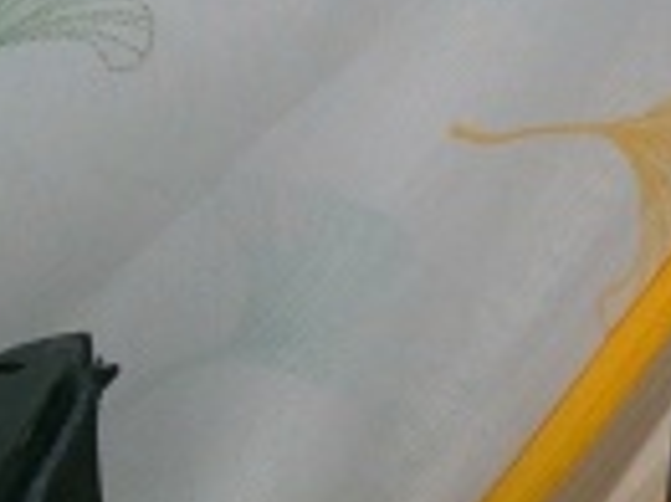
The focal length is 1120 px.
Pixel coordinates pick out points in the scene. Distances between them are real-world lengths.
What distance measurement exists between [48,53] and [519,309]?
91 mm

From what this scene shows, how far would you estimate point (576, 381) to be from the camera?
15.5cm

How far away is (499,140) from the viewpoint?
0.178 meters

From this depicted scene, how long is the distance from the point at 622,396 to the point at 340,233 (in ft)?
0.157

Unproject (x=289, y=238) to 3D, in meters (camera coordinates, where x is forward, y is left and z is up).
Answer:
(0.170, 0.007, 0.002)

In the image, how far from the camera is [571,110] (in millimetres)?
180

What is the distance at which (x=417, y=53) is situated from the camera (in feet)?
0.616

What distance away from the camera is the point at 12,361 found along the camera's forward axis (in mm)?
95

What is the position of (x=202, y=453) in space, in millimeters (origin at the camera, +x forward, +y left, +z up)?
(151, 18, -28)

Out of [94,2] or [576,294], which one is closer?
[576,294]

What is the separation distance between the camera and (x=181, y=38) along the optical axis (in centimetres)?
19.1

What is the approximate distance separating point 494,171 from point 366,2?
41 millimetres

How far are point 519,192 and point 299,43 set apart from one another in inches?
1.81

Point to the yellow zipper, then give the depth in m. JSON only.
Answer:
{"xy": [606, 381], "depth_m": 0.154}

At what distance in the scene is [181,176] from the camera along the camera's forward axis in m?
0.176

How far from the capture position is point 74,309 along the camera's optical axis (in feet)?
0.538
